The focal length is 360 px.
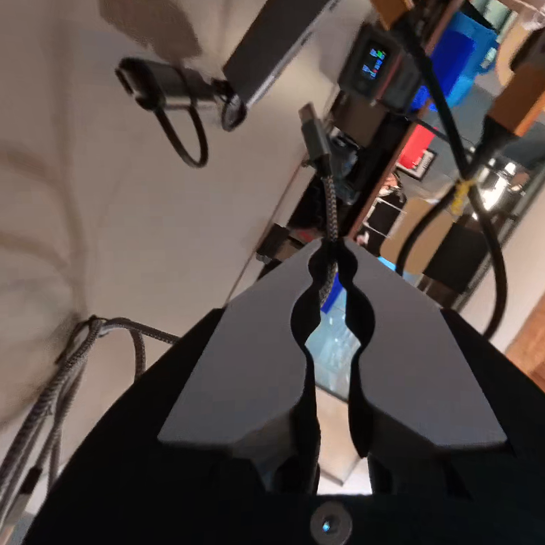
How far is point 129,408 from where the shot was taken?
77 millimetres

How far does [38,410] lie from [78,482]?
131 mm

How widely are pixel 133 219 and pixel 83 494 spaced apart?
15.2 centimetres

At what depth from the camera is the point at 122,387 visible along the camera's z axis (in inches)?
13.27

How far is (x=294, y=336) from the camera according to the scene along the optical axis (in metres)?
0.089

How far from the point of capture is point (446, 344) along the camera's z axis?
0.079m

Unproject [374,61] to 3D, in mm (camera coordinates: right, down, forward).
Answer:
(122, -244, 403)

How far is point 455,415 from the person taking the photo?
0.064 m

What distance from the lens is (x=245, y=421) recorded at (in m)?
0.070

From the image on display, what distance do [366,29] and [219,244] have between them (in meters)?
0.289

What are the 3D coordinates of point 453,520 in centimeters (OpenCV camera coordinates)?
(2.6, 3.4, 4.7)

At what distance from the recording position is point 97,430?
0.243ft

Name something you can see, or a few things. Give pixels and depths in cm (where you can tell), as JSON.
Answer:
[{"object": "braided grey cable", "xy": [330, 201]}, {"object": "hub", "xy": [300, 13], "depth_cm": 14.1}]

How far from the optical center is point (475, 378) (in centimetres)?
7.0
